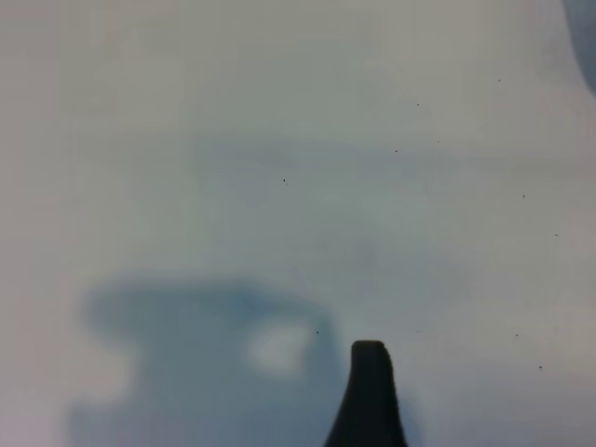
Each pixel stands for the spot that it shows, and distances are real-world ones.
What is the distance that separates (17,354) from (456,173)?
32.4 centimetres

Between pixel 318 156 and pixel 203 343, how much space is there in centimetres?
16.7

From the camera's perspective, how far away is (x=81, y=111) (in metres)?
0.400

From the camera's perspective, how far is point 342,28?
1.519 ft

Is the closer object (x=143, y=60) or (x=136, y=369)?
(x=136, y=369)

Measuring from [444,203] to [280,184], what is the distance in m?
0.124

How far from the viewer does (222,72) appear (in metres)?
0.430

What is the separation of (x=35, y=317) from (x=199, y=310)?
102 mm

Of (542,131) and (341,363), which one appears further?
(542,131)

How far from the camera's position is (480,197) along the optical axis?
36.4 cm

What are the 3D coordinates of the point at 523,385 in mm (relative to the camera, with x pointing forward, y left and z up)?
(290, -132, -104)

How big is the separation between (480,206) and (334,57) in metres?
0.191

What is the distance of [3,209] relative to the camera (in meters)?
0.346

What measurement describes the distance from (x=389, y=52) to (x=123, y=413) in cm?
36.3

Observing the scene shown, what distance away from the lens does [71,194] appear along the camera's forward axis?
35.5cm

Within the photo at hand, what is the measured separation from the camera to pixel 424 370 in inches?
11.54

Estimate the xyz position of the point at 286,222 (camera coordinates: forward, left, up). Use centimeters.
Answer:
(34.8, 1.3, -0.8)

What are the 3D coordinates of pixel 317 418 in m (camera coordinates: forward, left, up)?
(0.276, -0.008, -0.119)

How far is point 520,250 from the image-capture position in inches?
13.39

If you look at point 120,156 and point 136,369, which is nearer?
point 136,369

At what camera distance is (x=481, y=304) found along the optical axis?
12.50 inches
